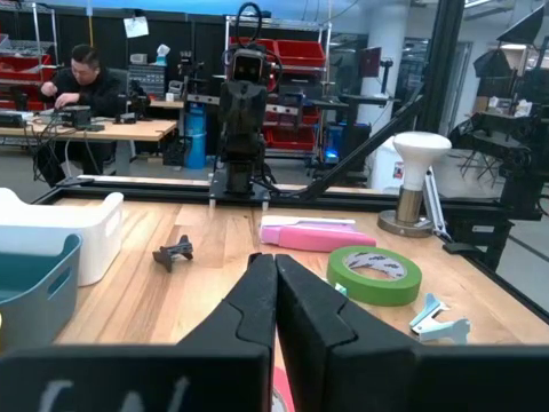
Is point (109, 108) in front of point (246, 175), as seen from the camera?
Options: Yes | No
No
Hey, which is nearer the camera, point (71, 96) or point (351, 228)?
Options: point (351, 228) | point (71, 96)
point (351, 228)
Which is farther away in this picture, point (148, 214) or point (173, 128)?
Options: point (148, 214) | point (173, 128)
point (173, 128)
Tell me how far into the scene point (423, 224) sits, measured from the camera.
Options: 125.0 centimeters | 68.2 centimeters | 229.0 centimeters | 419.7 centimeters
68.2 centimeters
